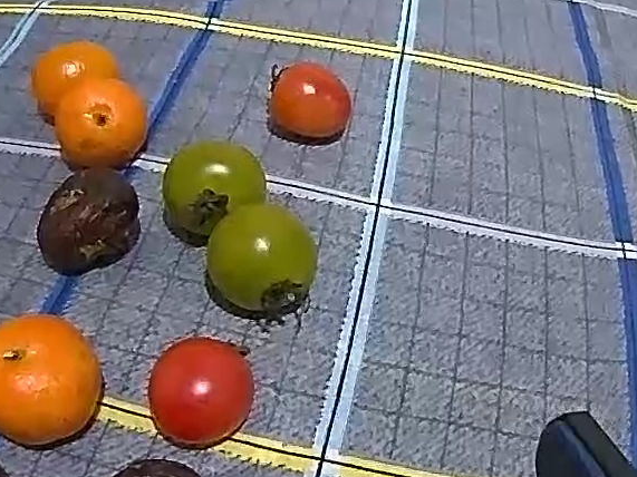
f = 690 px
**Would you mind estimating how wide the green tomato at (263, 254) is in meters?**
0.04

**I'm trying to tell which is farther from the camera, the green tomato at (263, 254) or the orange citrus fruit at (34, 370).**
green tomato

